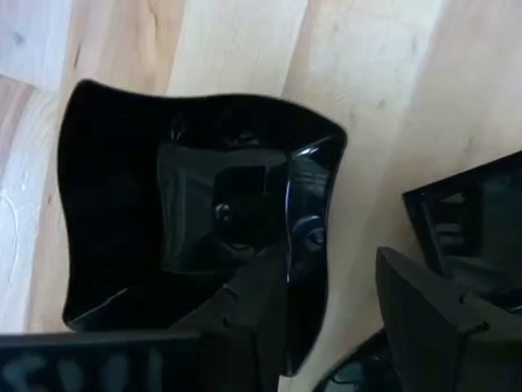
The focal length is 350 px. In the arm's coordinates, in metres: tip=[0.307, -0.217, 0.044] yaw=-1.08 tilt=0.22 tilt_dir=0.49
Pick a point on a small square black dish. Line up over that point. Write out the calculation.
Small square black dish: pixel (518, 222)
Spot straight below the gripper: (331, 245)
Offset right in the picture ≈ 0.068 m
Offset up in the picture ≈ 0.008 m
Picture right, in the arm's axes = (cos(yaw), sin(yaw)) = (cos(-1.08), sin(-1.08)) = (0.471, -0.882)
Picture up, in the arm's axes = (-sin(yaw), cos(yaw)) = (0.882, 0.471)
Move = offset right × picture right + offset up × picture up = 0.068 × (0.471, -0.882) + 0.008 × (0.882, 0.471) = (0.039, -0.056) m
Target = tip + move = (0.307, -0.217) + (0.039, -0.056) = (0.346, -0.273) m
Distance to move = √(0.039² + (-0.056)²) = 0.068 m
Lined up to begin with (within 0.02 m)? 0.068 ≥ 0.02, so no
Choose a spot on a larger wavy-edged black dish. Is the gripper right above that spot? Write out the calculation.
Larger wavy-edged black dish: pixel (187, 207)
Spot straight below the gripper: (331, 245)
Offset right in the picture ≈ -0.052 m
Offset up in the picture ≈ 0.014 m
Picture right, in the arm's axes = (cos(yaw), sin(yaw)) = (cos(-1.08), sin(-1.08)) = (0.471, -0.882)
Picture up, in the arm's axes = (-sin(yaw), cos(yaw)) = (0.882, 0.471)
Move = offset right × picture right + offset up × picture up = -0.052 × (0.471, -0.882) + 0.014 × (0.882, 0.471) = (-0.012, 0.052) m
Target = tip + move = (0.307, -0.217) + (-0.012, 0.052) = (0.295, -0.165) m
Distance to move = √((-0.012)² + 0.052²) = 0.053 m
Lined up (within 0.02 m)? 0.053 ≥ 0.02, so no
